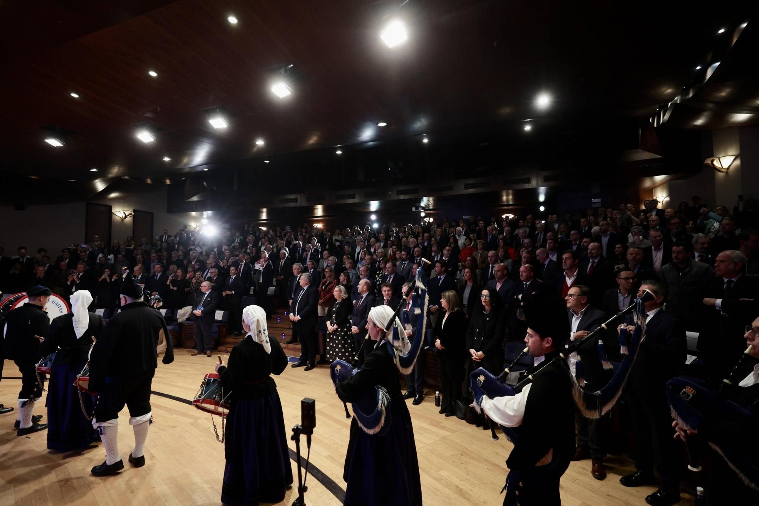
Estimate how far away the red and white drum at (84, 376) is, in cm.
332.2
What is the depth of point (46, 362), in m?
3.938
